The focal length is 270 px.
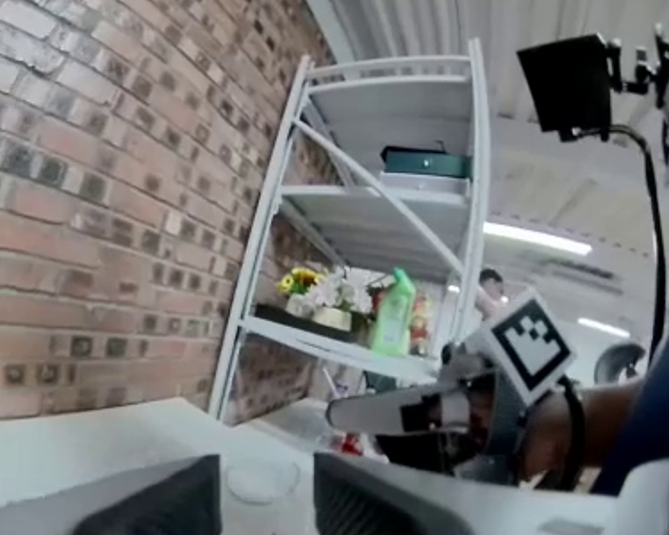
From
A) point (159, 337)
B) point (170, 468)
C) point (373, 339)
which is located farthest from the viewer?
point (373, 339)

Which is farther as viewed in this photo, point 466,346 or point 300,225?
point 300,225

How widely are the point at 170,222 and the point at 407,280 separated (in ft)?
2.002

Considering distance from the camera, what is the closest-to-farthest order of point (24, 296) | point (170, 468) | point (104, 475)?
point (170, 468)
point (104, 475)
point (24, 296)

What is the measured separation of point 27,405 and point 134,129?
58.6cm

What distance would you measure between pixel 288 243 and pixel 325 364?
33.14 inches

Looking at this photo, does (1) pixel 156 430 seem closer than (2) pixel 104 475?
No

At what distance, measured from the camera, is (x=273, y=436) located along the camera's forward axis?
0.824 m

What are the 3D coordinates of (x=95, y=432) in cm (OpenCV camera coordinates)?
(-42.2, 29.1, 29.5)

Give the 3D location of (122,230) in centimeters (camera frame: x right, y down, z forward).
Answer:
(-40.7, -9.3, 42.8)

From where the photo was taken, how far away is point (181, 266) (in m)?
0.580

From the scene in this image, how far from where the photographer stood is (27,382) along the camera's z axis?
0.237 metres

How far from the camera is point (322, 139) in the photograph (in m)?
0.783

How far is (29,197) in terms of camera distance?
257 millimetres

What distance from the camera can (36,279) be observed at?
0.271m

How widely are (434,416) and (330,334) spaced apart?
0.545 m

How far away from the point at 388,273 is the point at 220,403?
1.151 m

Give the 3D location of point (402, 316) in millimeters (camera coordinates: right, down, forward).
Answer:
(179, 123, 712)

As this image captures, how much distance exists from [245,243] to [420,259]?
734mm

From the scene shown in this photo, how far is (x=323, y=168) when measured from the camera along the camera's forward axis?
49.81 inches

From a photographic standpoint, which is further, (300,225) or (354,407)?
(300,225)

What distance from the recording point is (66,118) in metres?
0.300

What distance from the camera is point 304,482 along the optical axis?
416 millimetres
